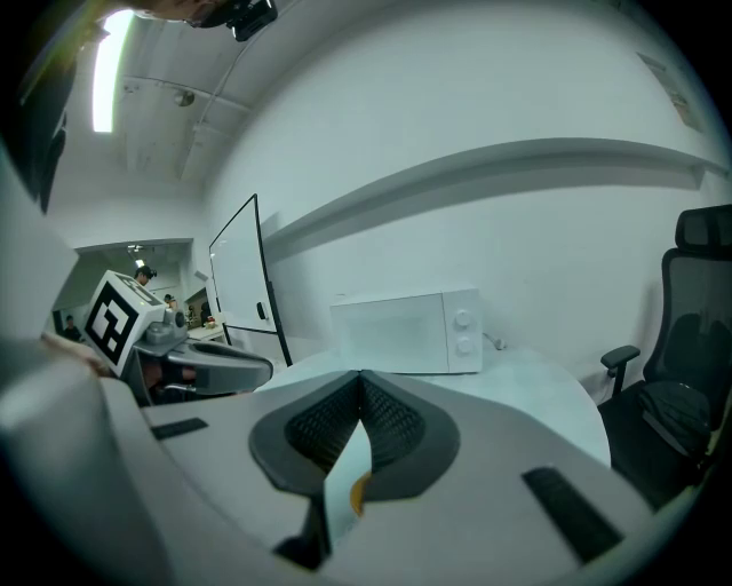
lens-to-pixel 307,268 distance (centimeters): 117.2
3D distance between pixel 324,325 and pixel 327,282 (centimeters): 31.3
range to pixel 225,252 (centimeters): 123.2
Euclidean pixel 268,231–pixel 225,252 (centimeters): 52.5
pixel 477,330 distance from pixel 307,268 (centimeters): 107.5
pixel 477,330 observed depth (centimeters): 39.7
depth to pixel 257,197 (centimeters): 114.4
